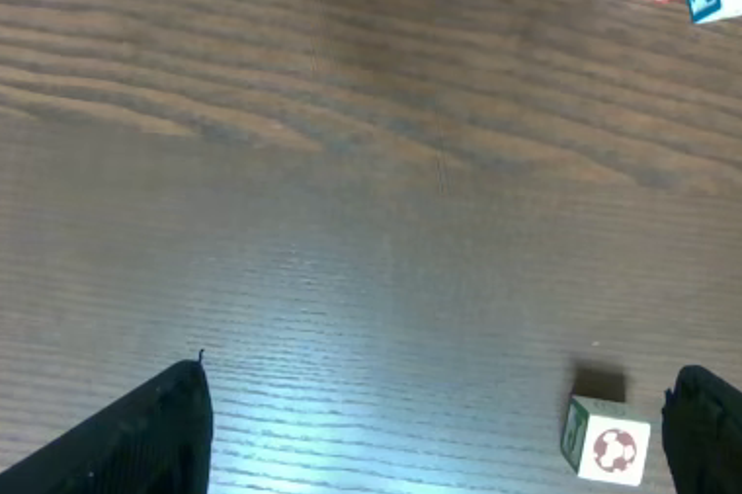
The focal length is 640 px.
if the hand moves 0.2 m straight ahead, does it still fall short of the soccer-ball block near 606,432 no
Side of the soccer-ball block near 606,432 with respect to the end effector: left or right? Tell me briefly. Right, that's it.
Work out whether, in its camera frame, the gripper shifts up or down to point straight at the soccer-ball block near 606,432. Tell me briefly. Down, in the image.
